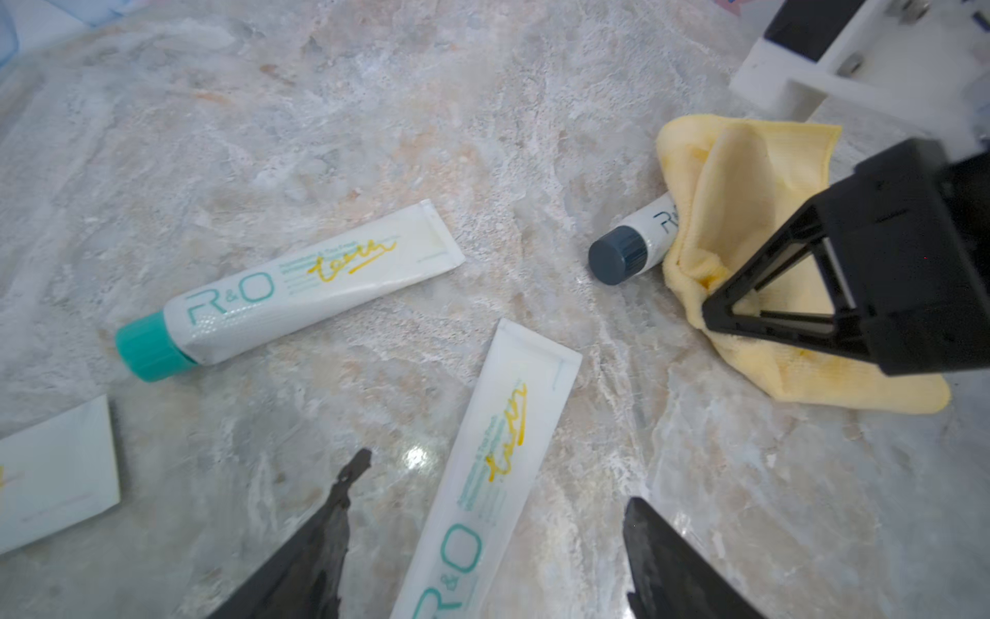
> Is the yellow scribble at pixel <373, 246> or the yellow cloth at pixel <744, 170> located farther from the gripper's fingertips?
the yellow cloth
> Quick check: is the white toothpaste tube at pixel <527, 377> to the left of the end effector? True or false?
false
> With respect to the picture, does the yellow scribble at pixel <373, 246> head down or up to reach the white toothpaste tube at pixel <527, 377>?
down
